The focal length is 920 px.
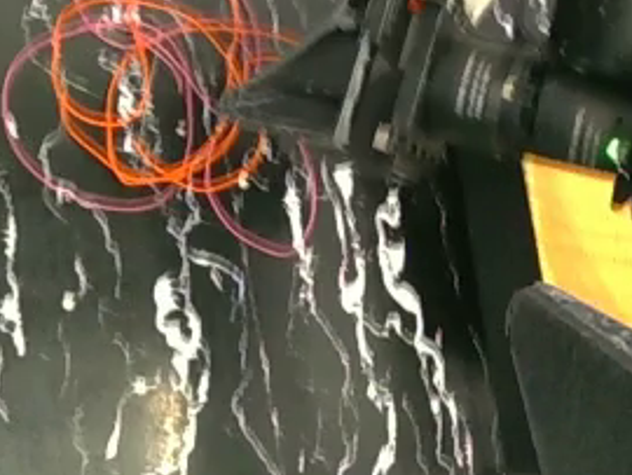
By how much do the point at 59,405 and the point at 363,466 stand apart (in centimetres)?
19.6

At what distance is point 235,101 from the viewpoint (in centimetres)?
48.2

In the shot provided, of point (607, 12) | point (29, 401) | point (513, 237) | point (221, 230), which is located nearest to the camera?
point (607, 12)

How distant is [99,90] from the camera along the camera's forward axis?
50.0 cm

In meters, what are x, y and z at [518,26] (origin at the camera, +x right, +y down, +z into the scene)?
(0.168, -0.176, 0.760)

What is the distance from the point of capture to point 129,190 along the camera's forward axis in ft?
1.63

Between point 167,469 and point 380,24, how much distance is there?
250 mm

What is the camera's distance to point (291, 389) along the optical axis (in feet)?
1.76

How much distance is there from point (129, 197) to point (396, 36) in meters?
0.17

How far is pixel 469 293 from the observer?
25.46 inches

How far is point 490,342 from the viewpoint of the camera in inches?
23.96

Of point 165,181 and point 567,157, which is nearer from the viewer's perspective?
point 567,157

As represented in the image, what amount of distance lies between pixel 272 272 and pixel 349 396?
8.9 centimetres

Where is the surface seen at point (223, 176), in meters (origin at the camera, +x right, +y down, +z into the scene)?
(-0.055, -0.036, 0.540)

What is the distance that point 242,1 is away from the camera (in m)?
0.58

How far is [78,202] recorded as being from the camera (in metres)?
0.48

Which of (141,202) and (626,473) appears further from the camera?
(141,202)

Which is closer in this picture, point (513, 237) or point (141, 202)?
point (141, 202)

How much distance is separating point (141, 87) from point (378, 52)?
0.15 meters

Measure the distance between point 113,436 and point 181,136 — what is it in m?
0.17

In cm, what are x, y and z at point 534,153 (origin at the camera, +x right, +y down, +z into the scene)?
(10.9, -4.3, 46.3)

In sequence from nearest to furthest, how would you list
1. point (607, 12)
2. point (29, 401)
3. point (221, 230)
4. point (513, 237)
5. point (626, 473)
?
point (626, 473)
point (607, 12)
point (29, 401)
point (221, 230)
point (513, 237)

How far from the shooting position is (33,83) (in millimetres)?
477
